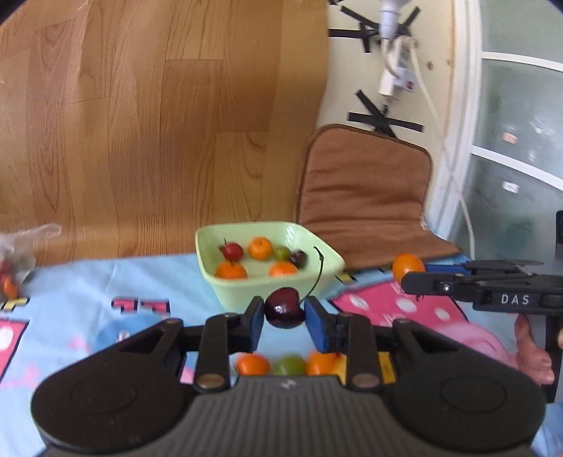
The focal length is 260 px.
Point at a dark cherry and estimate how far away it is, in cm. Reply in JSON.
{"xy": [284, 307], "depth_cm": 13.6}
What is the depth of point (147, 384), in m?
0.052
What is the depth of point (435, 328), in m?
0.290
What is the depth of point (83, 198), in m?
0.346
